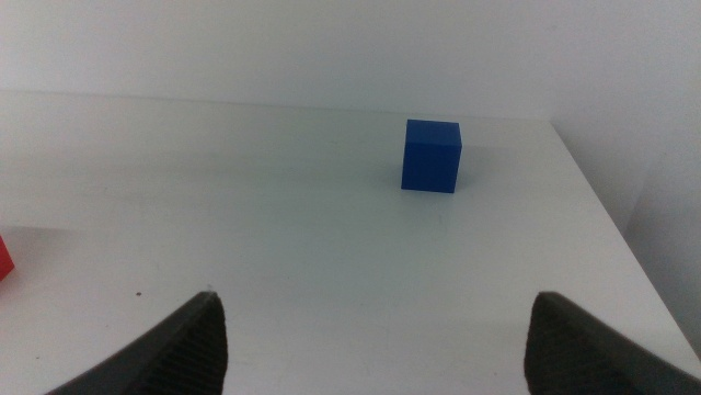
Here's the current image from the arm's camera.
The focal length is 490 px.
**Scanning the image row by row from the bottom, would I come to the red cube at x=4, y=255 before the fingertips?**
no

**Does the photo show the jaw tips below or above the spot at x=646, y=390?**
above

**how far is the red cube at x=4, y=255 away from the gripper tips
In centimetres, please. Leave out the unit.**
34.3

